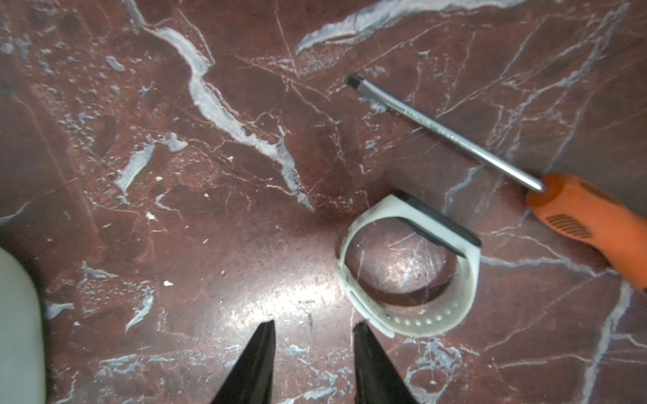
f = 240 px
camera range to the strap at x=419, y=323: 14.0cm
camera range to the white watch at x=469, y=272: 13.1cm
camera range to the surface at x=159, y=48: 11.5cm
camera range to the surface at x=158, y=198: 13.1cm
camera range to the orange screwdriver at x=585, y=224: 10.6cm
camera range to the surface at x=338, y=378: 15.1cm
